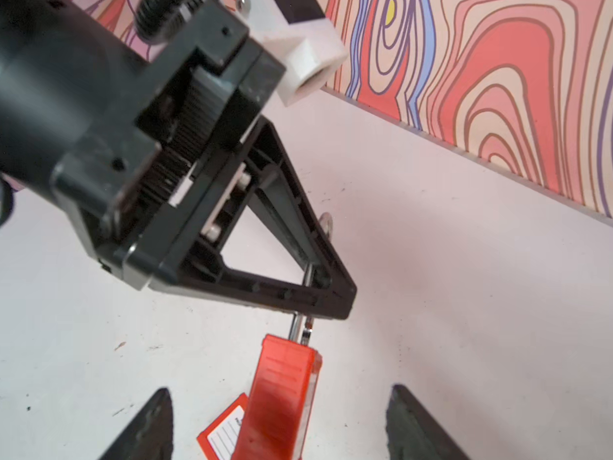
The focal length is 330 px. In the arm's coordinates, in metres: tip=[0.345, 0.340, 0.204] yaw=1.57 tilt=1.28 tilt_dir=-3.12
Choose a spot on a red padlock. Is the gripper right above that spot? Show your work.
Red padlock: at (282, 422)
Going straight down, the gripper lands at: (277, 432)
Gap right in the image ≈ 0.002 m
Gap up in the image ≈ 0.003 m
Image right, in the arm's axes = (cos(yaw), sin(yaw)) = (cos(1.57), sin(1.57)) = (0.001, 1.000)
Image up, in the arm's axes = (-sin(yaw), cos(yaw)) = (-1.000, 0.001)
Move = gap right × image right + gap up × image up = 0.002 × (0.001, 1.000) + 0.003 × (-1.000, 0.001) = (-0.003, 0.002) m
Target = tip + move = (0.345, 0.340) + (-0.003, 0.002) = (0.342, 0.342) m
Distance to move = √((-0.003)² + 0.002²) = 0.004 m
Lined up (within 0.02 m)? 0.004 < 0.02, so yes
